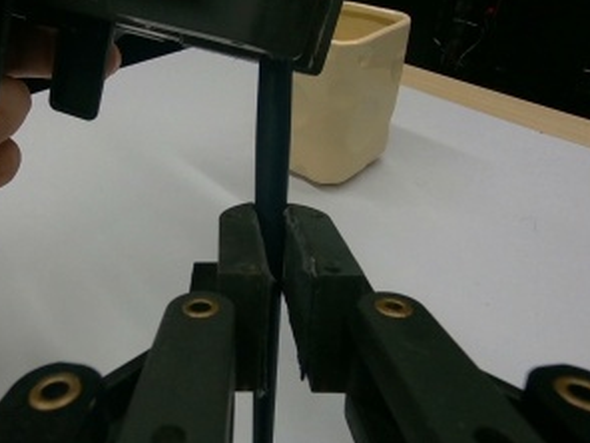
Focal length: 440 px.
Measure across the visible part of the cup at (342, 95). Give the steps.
Real size ≈ 13.1 cm
Endpoints: (326, 182), (361, 4)
Size in pixels = √((361 - 326)² + (182 - 4)²) = 181 px
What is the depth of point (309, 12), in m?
0.09
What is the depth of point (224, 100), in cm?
45.2
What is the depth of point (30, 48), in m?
0.15
